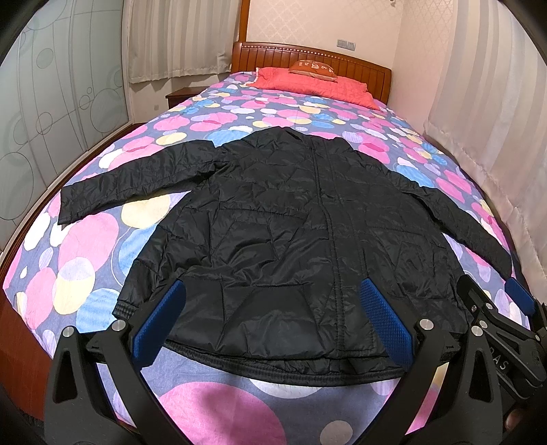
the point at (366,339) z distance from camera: 18.4 cm
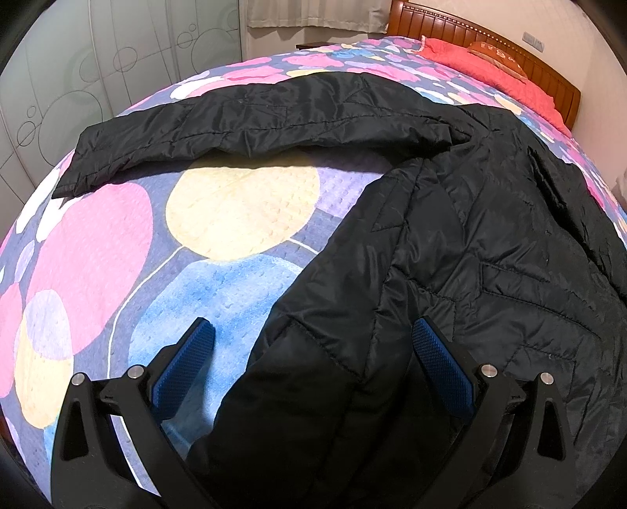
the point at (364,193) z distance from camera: 13.1 cm
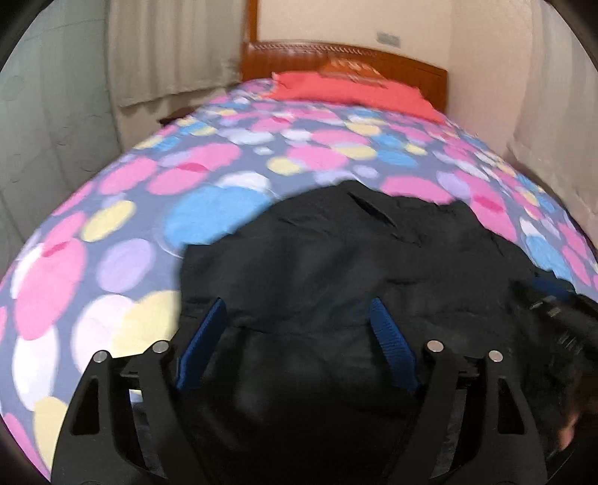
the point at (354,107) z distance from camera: 90.9 cm
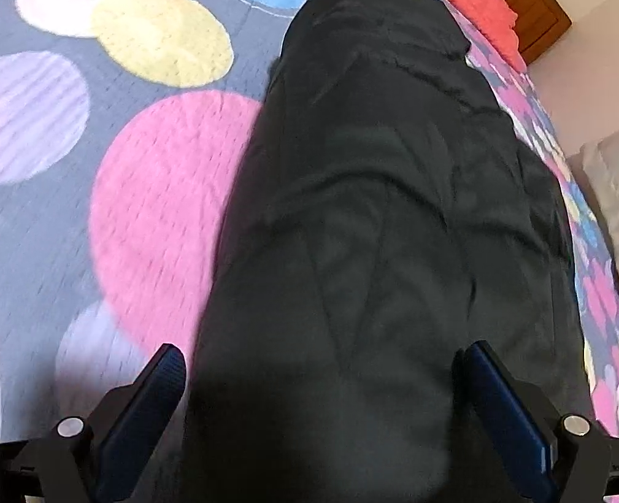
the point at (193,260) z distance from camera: 16.2 cm
